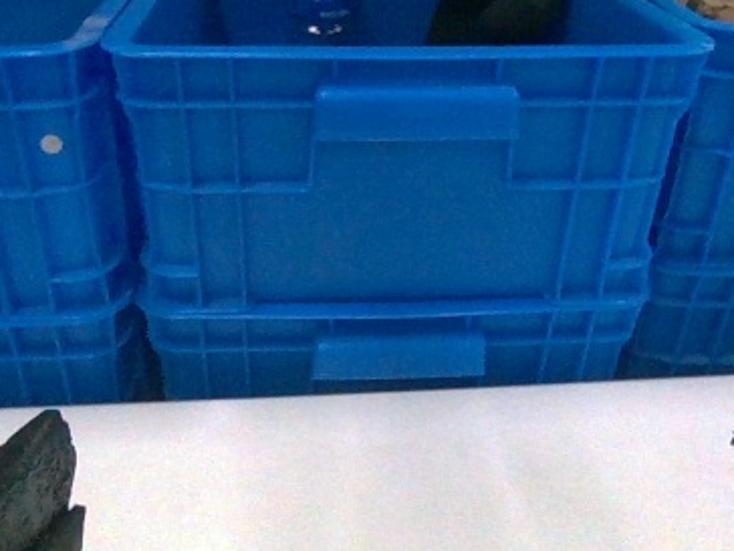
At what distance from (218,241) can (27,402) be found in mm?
163

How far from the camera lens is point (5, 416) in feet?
1.548

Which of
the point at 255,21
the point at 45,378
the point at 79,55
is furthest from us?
the point at 255,21

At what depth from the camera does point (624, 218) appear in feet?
1.548

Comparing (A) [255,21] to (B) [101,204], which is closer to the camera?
(B) [101,204]

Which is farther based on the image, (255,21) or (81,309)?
(255,21)

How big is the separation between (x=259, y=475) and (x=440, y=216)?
173 mm

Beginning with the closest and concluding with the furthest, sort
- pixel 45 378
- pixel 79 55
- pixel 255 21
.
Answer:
pixel 79 55 < pixel 45 378 < pixel 255 21

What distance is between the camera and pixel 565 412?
1.597 feet

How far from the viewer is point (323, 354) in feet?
1.595

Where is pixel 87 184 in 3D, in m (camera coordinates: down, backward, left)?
(-0.049, -0.432, 0.150)

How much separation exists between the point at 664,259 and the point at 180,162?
314 millimetres

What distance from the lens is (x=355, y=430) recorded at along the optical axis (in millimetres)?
468

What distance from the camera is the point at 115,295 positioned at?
47.4 cm

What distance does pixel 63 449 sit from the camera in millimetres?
98

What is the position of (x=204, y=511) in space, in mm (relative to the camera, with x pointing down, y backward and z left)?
(121, -416, 83)

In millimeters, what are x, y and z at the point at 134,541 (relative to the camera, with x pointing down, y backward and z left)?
(131, -399, 114)

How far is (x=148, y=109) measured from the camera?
0.411 m

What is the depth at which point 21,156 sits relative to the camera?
1.336 feet

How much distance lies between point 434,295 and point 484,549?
151mm

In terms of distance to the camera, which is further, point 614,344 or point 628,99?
point 614,344

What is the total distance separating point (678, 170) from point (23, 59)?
38.0cm

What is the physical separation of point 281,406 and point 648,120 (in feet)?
0.860
